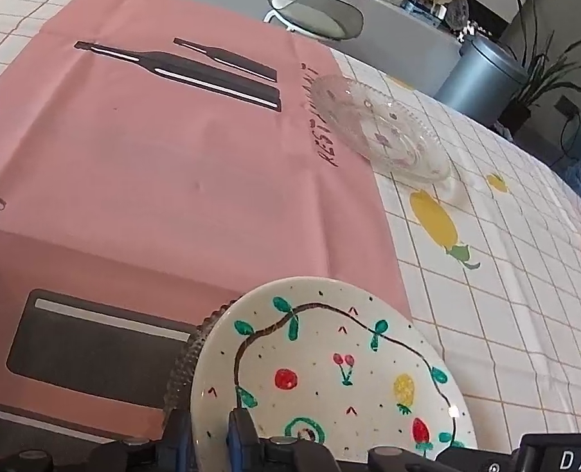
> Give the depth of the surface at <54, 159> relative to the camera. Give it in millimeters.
Estimated at 241 millimeters.
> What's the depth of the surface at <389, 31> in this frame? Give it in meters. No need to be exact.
Roughly 1.62 meters from the viewpoint.
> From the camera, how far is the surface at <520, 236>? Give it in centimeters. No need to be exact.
That's 45 centimeters.
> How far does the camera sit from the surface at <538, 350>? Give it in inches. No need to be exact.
Around 13 inches.
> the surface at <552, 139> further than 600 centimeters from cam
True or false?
false
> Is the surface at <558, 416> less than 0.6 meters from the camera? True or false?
true
